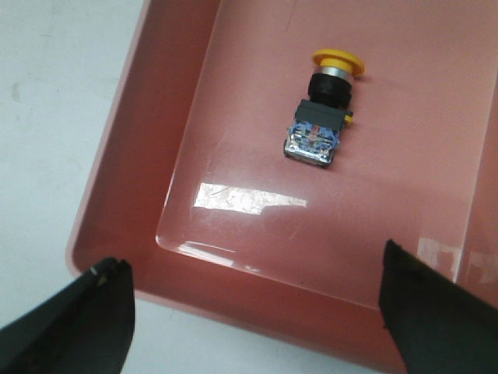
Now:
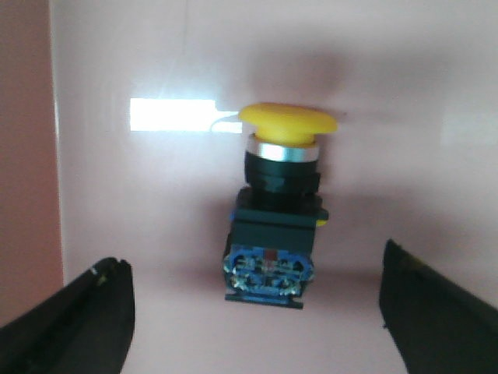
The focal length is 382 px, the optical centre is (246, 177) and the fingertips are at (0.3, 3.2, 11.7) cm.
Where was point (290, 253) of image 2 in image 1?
[327, 130]
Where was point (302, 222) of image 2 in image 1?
[337, 113]
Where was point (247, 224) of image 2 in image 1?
[306, 109]
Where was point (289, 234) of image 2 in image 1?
[328, 118]
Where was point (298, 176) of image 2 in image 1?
[340, 86]
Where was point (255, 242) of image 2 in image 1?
[308, 120]
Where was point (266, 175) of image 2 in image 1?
[322, 83]
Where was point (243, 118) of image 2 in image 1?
[315, 53]
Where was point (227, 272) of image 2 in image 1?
[288, 136]
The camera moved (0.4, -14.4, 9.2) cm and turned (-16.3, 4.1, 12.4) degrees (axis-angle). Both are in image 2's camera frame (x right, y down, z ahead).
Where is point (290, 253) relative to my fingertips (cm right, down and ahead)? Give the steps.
Same point in image 1: (327, 130)
Lens distortion: small
Without the rotation = (327, 130) rotated by (16.3, -4.1, -12.4) degrees = (279, -1)
Shift in y = -1 - 253 = -254 px
Pixels from centre = -1 - 177 = -178 px
Depth = (focal length * move down - pixels from centre * move ahead) / shift = (382 * (-14.4) - (-178) * 9.2) / (-254) = (-5500.8 - (-1637.6)) / (-254) = -3863.2 / (-254) = 15.2 cm
Right of the camera = (x - centre x) * depth / focal length = (290 - 246) * 15.2 / 382 = 1.8 cm
Down from the camera = (y - centre y) * depth / focal length = (253 - 177) * 15.2 / 382 = 3.0 cm
Offset = (right, down, depth) - fingertips = (1.8, 3.0, 15.2) - (0.3, 3.2, 11.7) = (1.5, -0.2, 3.5) cm
Between the fingers? no
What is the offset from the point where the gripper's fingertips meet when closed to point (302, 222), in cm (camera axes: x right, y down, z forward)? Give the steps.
Same point in image 1: (337, 113)
Lens distortion: small
Without the rotation = (337, 113) rotated by (16.3, -4.1, -12.4) degrees = (287, -23)
Shift in y = -23 - 222 = -245 px
Pixels from centre = -23 - 177 = -200 px
Depth = (focal length * move down - pixels from centre * move ahead) / shift = (382 * (-14.4) - (-200) * 9.2) / (-245) = (-5500.8 - (-1840)) / (-245) = -3660.8 / (-245) = 14.9 cm
Right of the camera = (x - centre x) * depth / focal length = (302 - 246) * 14.9 / 382 = 2.2 cm
Down from the camera = (y - centre y) * depth / focal length = (222 - 177) * 14.9 / 382 = 1.8 cm
Offset = (right, down, depth) - fingertips = (2.2, 1.8, 14.9) - (0.3, 3.2, 11.7) = (1.9, -1.4, 3.2) cm
Between the fingers? no
